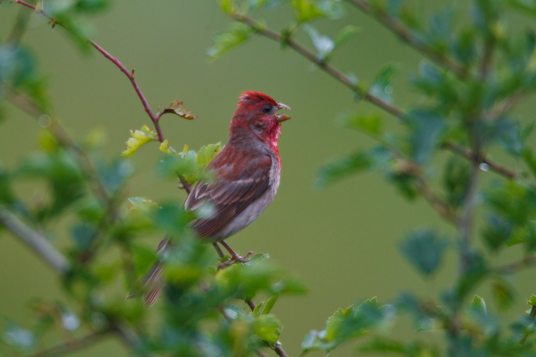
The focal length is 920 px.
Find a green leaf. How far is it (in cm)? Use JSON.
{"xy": [342, 168], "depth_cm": 52.4}
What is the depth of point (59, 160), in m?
0.49
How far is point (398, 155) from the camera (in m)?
0.52
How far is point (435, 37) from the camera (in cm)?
53.0
